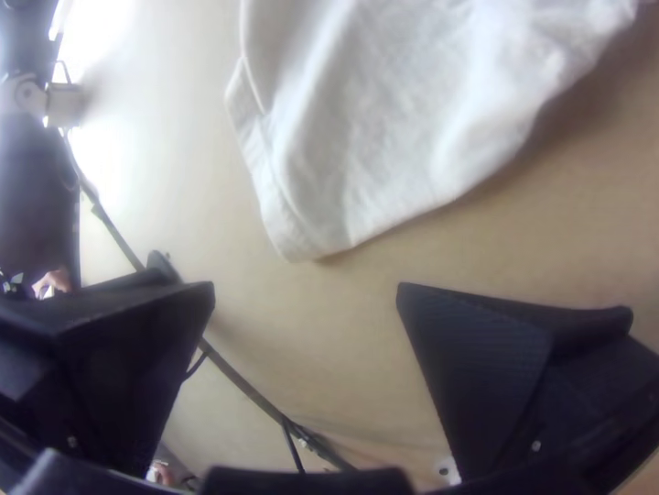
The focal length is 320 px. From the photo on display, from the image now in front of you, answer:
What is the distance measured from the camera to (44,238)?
34.4cm

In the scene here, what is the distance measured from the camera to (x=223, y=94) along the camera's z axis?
19.6cm

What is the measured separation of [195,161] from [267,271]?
104mm

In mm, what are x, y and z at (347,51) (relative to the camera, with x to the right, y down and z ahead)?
(12, -108, 150)

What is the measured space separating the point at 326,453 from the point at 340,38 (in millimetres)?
303

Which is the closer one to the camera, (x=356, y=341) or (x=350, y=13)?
(x=350, y=13)

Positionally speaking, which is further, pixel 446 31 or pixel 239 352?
pixel 239 352

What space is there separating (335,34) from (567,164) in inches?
5.64

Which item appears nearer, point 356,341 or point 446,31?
point 446,31

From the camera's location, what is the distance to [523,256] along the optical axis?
136 mm

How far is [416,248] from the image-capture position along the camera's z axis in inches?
6.34

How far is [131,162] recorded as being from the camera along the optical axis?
27.2 cm

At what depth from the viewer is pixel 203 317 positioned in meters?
0.10

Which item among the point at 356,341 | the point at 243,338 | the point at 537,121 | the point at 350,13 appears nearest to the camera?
the point at 537,121

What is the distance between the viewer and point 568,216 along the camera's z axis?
12.0cm

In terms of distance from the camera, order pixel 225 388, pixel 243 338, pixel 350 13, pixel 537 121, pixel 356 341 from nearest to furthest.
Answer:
pixel 537 121, pixel 350 13, pixel 356 341, pixel 243 338, pixel 225 388

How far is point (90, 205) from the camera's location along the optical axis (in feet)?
1.16

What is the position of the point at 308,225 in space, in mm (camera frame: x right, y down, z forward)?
(-12, -12, 181)

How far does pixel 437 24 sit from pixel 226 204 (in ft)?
0.59

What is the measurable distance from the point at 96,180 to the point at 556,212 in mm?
472

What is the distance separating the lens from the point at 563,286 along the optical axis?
0.420 feet

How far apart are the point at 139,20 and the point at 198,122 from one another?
184 mm

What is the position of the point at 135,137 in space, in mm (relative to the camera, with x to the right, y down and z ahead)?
(-196, -107, 260)
